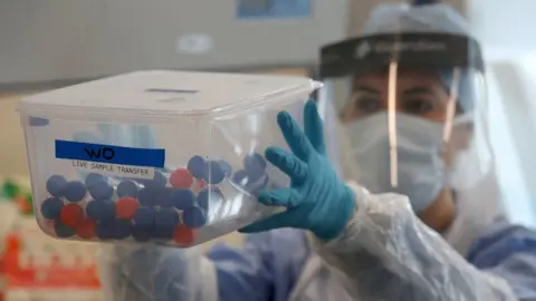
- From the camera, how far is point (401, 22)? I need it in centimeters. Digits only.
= 177.5
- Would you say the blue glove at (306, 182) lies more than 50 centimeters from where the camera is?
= yes
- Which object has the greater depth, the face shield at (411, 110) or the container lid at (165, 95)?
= face shield
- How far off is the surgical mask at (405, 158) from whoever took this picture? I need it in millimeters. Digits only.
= 1609
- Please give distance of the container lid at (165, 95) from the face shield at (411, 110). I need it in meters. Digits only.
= 0.585
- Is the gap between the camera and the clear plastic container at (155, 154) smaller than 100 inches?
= yes
